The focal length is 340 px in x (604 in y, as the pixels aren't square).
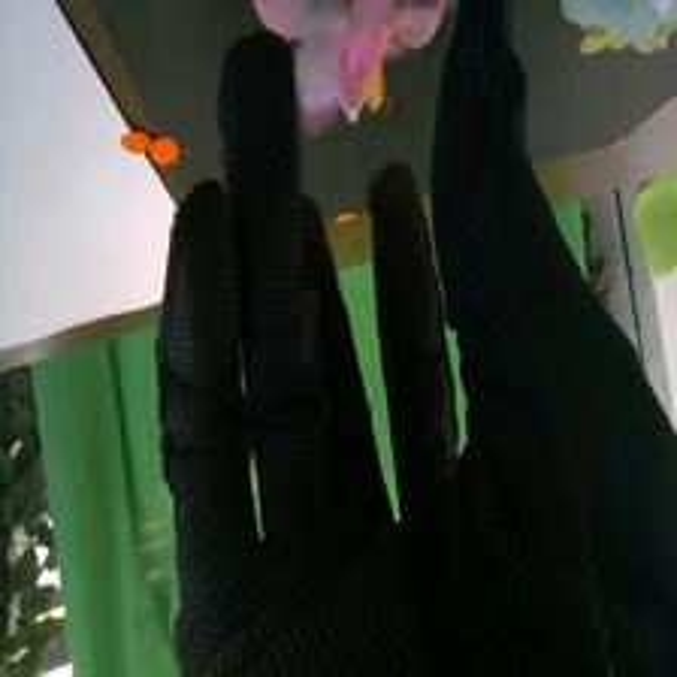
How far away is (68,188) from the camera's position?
0.182 meters

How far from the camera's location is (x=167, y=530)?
1155mm

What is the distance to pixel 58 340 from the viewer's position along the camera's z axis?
361mm

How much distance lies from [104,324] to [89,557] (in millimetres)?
1010

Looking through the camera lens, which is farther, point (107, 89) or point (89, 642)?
point (89, 642)

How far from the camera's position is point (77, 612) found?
3.536ft

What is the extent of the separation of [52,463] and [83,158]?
1260mm

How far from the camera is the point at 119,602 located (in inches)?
43.57

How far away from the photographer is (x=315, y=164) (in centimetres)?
24.2

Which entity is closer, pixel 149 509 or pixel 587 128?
pixel 587 128

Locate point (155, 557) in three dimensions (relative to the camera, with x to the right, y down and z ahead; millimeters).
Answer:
(-626, 419, 1141)

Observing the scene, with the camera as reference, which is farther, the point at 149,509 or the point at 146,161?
the point at 149,509

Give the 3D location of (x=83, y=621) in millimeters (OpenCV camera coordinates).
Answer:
(-825, 511, 1079)

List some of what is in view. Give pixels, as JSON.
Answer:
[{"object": "pink flower", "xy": [355, 37]}]

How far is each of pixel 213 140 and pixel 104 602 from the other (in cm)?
127.2

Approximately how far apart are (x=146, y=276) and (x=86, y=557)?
1.119 m

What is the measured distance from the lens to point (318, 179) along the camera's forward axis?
0.859ft

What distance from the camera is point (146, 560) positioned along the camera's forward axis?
1134 mm
